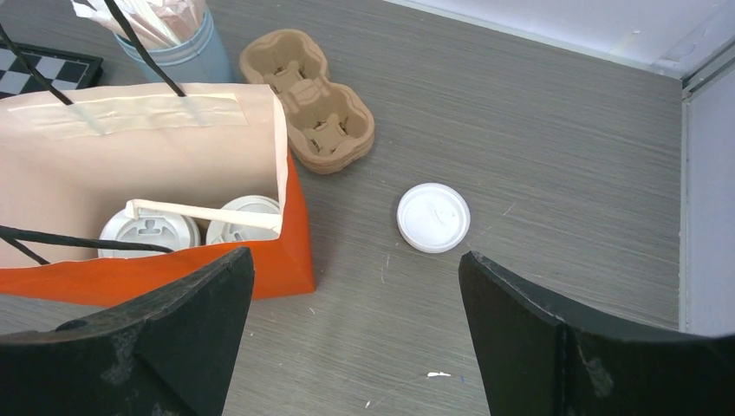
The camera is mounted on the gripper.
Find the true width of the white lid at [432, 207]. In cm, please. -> 9.2 centimetres
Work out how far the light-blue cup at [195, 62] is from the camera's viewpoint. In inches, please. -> 17.0 inches
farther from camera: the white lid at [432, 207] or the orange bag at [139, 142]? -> the white lid
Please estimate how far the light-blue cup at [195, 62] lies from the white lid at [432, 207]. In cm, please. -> 33.7 centimetres
